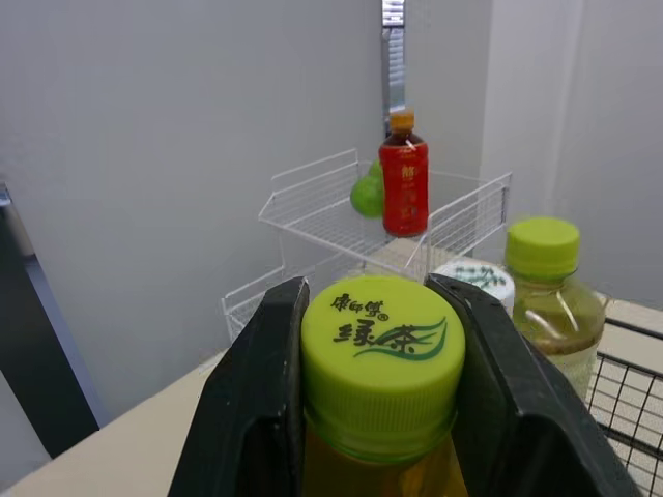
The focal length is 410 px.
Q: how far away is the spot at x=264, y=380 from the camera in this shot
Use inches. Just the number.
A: 2.5
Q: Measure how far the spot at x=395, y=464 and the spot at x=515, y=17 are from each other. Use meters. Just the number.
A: 0.939
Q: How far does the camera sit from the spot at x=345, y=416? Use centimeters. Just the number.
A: 6.8
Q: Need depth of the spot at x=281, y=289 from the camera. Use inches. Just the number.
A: 3.5
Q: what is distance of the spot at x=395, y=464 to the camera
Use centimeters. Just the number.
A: 7.2
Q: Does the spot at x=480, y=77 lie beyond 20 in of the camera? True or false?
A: True
